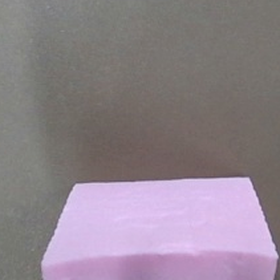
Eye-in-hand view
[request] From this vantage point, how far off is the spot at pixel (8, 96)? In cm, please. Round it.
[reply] 18 cm.
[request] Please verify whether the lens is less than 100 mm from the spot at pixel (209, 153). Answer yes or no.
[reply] no
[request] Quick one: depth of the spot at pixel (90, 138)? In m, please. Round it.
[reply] About 0.19 m from the camera.
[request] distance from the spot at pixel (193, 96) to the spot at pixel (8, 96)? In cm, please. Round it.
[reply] Approximately 6 cm.
